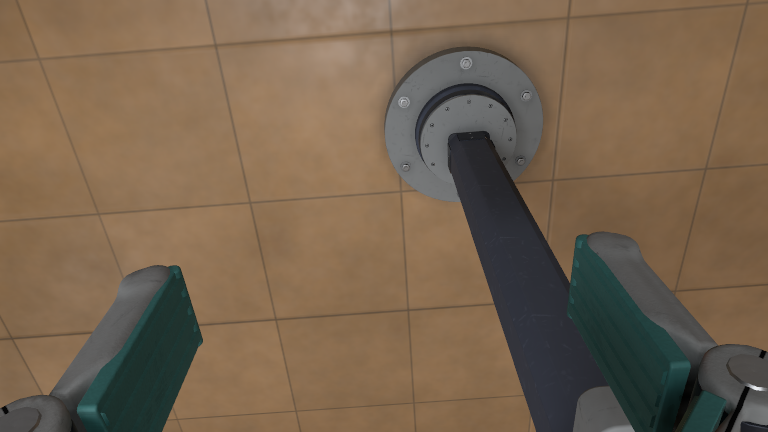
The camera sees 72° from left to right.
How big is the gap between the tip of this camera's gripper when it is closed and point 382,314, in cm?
139.6

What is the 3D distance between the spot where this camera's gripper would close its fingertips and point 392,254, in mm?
1275

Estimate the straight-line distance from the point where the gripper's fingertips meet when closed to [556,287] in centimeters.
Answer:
55.7

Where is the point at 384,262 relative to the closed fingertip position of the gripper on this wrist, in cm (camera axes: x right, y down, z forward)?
(0.2, 10.7, 128.4)

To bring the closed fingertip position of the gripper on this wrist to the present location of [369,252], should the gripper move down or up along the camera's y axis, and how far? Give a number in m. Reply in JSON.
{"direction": "down", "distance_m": 0.079}

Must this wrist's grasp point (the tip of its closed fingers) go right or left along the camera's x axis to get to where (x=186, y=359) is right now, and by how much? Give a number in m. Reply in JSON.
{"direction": "left", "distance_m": 0.047}

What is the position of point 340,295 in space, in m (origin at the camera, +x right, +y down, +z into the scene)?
(-0.121, 0.222, 1.470)

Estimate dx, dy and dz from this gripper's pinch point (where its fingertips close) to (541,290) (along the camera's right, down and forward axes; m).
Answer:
(0.193, 0.073, 0.507)

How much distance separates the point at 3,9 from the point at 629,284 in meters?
1.361

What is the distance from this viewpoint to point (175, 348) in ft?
0.401

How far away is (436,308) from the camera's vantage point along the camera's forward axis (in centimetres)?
150.1

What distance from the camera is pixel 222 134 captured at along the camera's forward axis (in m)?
1.232

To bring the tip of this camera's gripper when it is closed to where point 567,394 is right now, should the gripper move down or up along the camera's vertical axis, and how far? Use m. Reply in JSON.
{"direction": "down", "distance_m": 0.152}

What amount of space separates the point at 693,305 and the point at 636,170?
1.656 ft

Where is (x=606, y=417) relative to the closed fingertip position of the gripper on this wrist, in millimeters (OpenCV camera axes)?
(123, 92, 154)

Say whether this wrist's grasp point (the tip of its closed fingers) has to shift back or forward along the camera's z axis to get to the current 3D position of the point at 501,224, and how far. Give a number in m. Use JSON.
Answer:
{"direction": "forward", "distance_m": 0.649}

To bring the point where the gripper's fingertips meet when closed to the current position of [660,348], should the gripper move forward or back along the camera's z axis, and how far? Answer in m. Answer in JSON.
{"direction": "back", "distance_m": 0.041}

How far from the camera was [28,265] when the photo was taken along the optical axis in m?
1.395

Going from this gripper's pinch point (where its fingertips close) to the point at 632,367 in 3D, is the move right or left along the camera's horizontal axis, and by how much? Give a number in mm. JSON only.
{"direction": "right", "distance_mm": 49}

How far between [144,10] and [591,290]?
1203 millimetres
